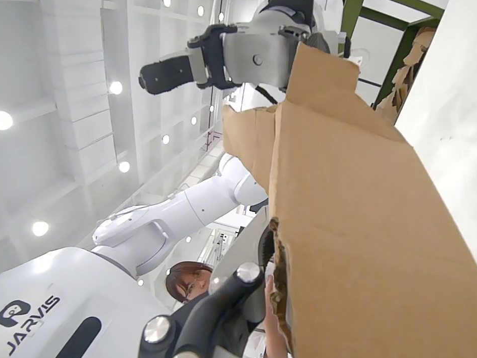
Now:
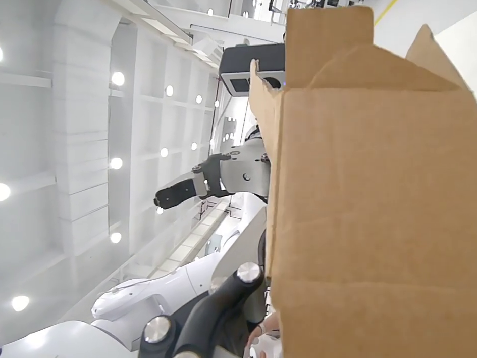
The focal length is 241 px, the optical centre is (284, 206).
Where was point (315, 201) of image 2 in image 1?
moved
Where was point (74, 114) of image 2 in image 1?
[65, 31]
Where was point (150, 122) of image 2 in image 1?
[148, 40]
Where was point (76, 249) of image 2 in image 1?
[87, 177]
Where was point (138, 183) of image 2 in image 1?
[141, 110]
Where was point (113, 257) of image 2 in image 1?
[124, 186]
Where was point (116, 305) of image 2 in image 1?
[116, 231]
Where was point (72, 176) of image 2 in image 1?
[73, 101]
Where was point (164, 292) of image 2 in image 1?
[165, 217]
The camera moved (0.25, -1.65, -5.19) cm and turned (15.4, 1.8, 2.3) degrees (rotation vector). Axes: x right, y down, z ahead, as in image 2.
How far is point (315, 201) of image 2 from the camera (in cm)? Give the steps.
Match in image 1: it moved, so can't triangulate
Estimated depth ≈ 6.2 cm
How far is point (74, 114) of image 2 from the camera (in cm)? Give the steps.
Match in image 1: (65, 31)
Lens distortion: too large to triangulate
Estimated depth ≈ 382.2 cm
